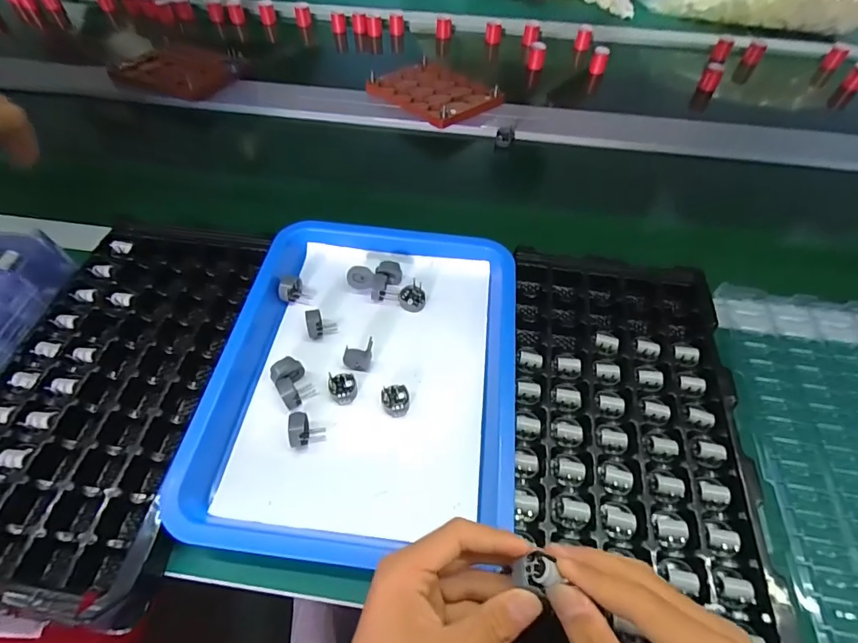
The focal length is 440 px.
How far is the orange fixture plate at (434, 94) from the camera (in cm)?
73.2
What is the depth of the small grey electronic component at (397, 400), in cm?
39.8
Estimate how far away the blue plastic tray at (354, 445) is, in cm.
41.7
